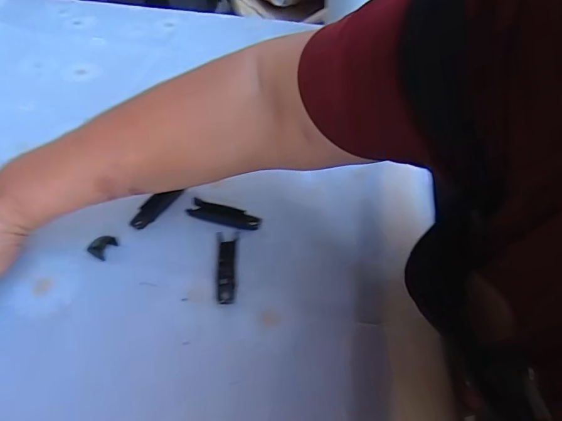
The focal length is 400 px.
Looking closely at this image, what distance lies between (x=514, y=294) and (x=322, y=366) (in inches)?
5.17

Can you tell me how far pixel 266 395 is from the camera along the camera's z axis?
0.880 ft

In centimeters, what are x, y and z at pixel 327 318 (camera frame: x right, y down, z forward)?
(3.4, 8.0, 29.6)

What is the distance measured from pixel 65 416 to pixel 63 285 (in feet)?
0.316

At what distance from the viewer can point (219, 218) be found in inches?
13.89

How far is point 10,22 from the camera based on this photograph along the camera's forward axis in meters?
0.591

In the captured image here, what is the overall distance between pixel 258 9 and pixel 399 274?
699 millimetres

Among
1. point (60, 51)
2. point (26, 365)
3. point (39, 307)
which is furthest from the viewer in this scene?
point (60, 51)

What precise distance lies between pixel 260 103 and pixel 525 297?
20.1 centimetres

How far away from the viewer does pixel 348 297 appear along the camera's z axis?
302 millimetres

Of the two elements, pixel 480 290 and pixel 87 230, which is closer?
pixel 480 290

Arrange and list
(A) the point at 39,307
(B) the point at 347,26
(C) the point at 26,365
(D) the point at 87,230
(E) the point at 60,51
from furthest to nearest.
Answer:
(E) the point at 60,51
(D) the point at 87,230
(A) the point at 39,307
(C) the point at 26,365
(B) the point at 347,26

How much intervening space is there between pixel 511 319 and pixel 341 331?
11.1cm

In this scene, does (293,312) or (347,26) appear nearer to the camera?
(347,26)

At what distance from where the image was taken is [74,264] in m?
0.315

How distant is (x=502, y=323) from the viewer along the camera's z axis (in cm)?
23.4

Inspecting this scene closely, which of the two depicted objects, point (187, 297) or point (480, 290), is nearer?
point (480, 290)

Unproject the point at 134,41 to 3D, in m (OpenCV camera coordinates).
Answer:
(-0.205, -0.237, 0.563)

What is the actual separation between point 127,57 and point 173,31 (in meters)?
0.096

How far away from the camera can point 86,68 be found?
516 millimetres

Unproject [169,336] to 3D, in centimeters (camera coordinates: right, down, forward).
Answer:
(-7.8, 8.8, 28.2)

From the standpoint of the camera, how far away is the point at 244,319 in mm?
294

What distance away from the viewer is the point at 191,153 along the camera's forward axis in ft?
0.942
